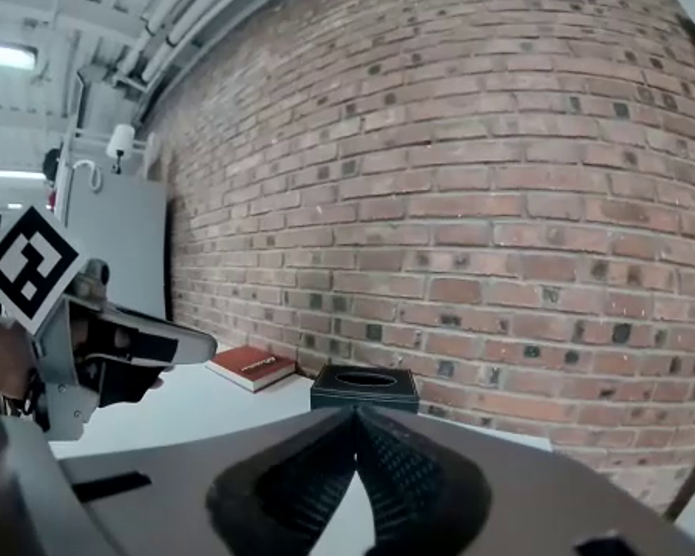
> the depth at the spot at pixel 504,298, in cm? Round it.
40 cm
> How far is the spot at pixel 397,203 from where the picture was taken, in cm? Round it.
51 cm
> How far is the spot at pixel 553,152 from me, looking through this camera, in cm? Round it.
34 cm
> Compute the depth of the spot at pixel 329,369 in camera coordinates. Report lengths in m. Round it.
0.49 m
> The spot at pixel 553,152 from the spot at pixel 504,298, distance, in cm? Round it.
32 cm
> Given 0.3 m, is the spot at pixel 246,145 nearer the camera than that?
nope
